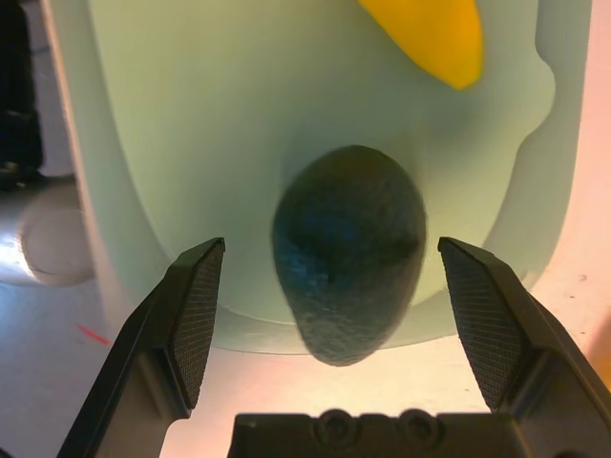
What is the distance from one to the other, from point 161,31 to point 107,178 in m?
0.064

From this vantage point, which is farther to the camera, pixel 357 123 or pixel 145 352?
pixel 357 123

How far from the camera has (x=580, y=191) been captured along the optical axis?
158 millimetres

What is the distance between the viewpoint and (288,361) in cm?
18.6

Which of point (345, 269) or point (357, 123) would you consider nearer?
point (345, 269)

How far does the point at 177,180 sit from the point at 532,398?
14.4 centimetres

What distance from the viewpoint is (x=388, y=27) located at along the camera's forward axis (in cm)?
14.2

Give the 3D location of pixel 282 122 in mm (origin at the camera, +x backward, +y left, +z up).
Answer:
(-156, 8, 44)

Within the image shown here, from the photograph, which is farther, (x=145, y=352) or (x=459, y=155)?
(x=459, y=155)

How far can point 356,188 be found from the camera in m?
0.104

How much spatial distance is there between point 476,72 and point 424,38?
0.025 meters

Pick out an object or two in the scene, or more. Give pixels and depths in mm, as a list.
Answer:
- dark green avocado [348, 249]: 105 mm

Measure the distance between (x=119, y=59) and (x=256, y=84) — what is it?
0.183 feet

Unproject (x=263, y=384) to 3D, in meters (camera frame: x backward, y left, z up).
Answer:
(-0.190, 0.019, -0.079)

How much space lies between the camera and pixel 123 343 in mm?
80

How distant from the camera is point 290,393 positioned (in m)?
0.192

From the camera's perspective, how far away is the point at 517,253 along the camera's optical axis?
0.165 m

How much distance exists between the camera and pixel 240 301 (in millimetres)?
179
